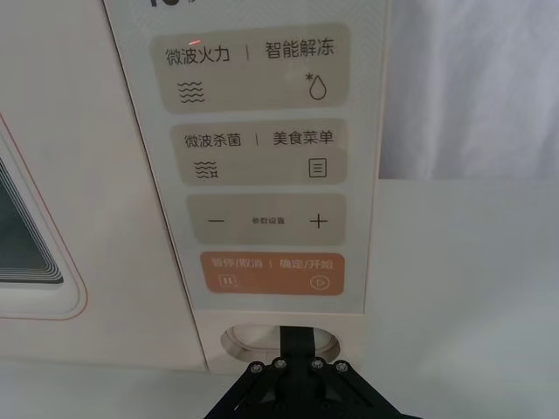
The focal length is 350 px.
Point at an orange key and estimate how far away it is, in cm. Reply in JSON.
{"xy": [272, 271], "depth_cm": 14.3}
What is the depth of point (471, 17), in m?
0.372
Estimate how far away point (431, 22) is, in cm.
37.8
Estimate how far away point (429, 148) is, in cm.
45.0
